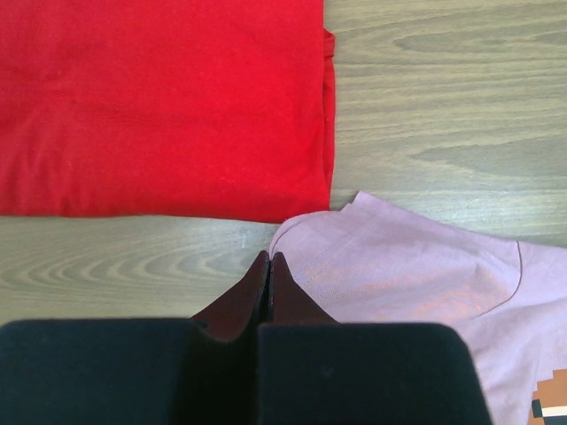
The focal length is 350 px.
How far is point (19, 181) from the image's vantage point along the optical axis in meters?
0.25

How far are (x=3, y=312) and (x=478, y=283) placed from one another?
0.37 m

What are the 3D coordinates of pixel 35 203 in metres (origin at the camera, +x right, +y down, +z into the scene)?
(-0.184, -0.010, 0.252)

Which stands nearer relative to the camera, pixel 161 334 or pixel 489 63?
pixel 161 334

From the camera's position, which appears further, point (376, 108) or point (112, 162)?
point (376, 108)

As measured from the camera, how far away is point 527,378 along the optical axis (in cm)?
25.7

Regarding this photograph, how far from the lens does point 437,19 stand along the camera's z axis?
0.921 ft

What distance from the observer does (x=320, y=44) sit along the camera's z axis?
0.832 ft

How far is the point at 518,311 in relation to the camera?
0.26 meters

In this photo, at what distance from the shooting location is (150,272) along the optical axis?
0.905 ft

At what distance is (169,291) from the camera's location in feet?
0.90

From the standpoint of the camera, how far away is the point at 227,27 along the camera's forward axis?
0.861 ft

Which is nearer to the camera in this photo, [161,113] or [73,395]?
[73,395]

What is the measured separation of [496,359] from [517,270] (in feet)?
0.23

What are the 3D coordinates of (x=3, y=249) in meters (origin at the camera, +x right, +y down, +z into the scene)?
(-0.229, 0.026, 0.279)

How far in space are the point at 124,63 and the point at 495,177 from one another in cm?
30.3

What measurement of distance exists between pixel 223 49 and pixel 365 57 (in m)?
0.11
